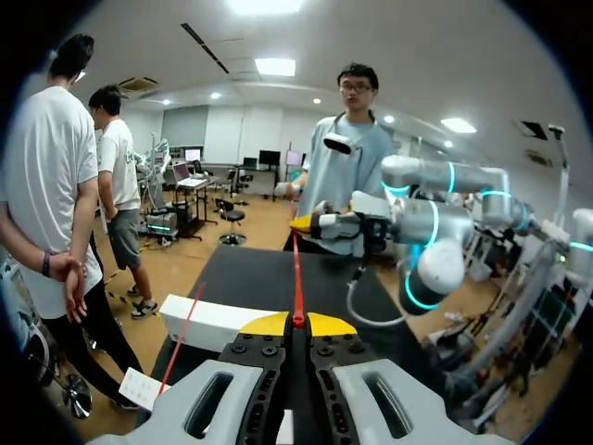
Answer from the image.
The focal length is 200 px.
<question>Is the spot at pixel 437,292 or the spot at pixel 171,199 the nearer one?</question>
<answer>spot at pixel 437,292</answer>
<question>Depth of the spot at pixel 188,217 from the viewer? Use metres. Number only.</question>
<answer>2.59</answer>
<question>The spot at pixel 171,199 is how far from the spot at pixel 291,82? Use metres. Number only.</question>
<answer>3.53</answer>
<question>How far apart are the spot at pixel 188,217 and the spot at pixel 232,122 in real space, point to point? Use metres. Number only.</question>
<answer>3.15</answer>
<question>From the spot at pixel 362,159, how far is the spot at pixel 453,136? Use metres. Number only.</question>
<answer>4.79</answer>
